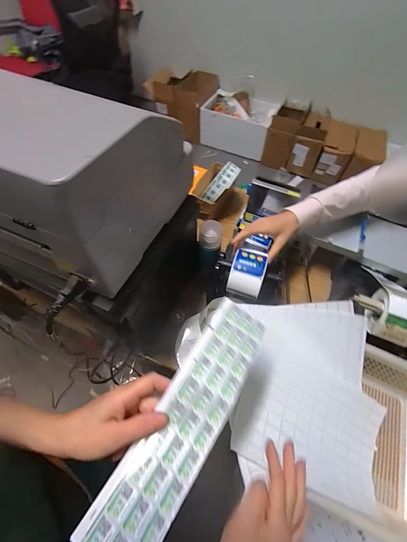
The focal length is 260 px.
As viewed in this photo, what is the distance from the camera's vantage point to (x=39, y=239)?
0.987 feet

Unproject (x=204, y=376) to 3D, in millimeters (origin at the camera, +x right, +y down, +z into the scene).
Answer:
(3, 122, 319)

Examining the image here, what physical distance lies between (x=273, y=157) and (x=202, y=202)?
1.570 meters

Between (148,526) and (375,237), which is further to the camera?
(375,237)

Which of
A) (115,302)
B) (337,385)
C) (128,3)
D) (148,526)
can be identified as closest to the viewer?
(148,526)

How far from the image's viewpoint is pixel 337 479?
1.473 ft

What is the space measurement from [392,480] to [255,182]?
65.9 centimetres

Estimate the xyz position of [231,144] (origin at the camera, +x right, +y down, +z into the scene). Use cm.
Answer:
(24.7, -108.3, 209.9)

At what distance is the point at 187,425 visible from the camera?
0.307m

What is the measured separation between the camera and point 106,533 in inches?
10.46

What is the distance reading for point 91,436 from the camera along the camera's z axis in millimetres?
287

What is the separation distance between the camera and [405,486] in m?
0.474

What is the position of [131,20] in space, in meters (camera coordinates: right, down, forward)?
(-0.535, -1.888, 1.821)

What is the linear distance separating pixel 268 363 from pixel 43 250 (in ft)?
1.313

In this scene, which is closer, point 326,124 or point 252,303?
point 252,303

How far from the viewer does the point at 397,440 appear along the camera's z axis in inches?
20.18

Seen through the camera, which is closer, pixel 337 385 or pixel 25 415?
pixel 25 415

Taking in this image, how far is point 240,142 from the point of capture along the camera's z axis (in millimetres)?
2053

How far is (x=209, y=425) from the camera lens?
0.305m

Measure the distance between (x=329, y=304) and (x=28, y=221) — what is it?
50.0 centimetres

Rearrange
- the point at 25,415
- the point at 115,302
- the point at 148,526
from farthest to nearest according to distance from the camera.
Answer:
1. the point at 115,302
2. the point at 25,415
3. the point at 148,526

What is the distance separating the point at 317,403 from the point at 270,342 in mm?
137

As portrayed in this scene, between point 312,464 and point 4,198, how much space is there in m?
0.565
